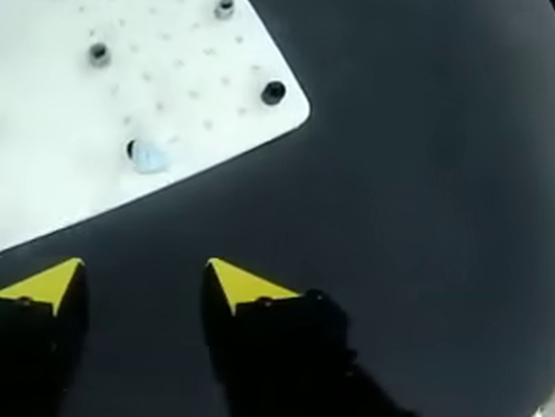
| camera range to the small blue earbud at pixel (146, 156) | 7.4 in |
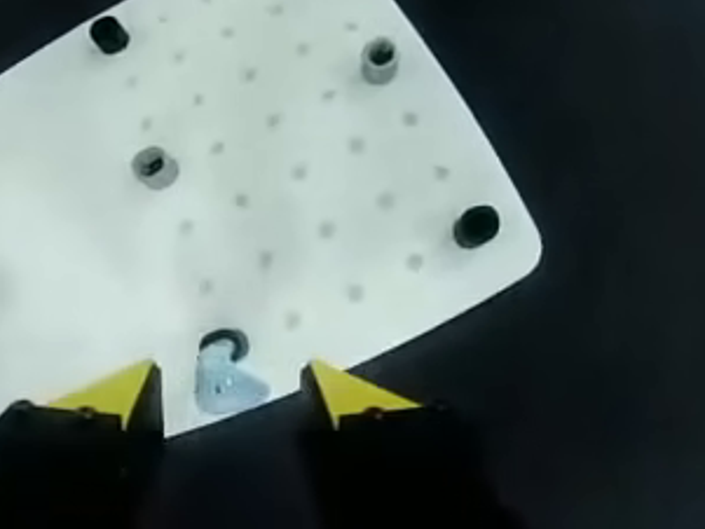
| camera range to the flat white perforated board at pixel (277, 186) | 6.0 in |
